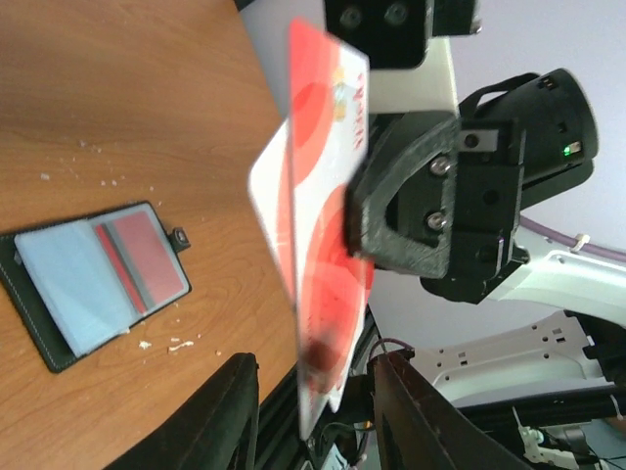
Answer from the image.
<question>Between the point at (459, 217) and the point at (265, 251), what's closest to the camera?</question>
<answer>the point at (459, 217)</answer>
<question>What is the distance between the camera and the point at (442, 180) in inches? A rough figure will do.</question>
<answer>6 in</answer>
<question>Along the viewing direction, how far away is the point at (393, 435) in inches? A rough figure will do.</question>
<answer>3 in</answer>
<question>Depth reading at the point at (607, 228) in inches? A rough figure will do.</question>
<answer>26 in</answer>
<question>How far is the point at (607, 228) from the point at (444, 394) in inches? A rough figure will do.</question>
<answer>18 in</answer>
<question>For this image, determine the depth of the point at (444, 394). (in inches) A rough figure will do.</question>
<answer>18 in</answer>
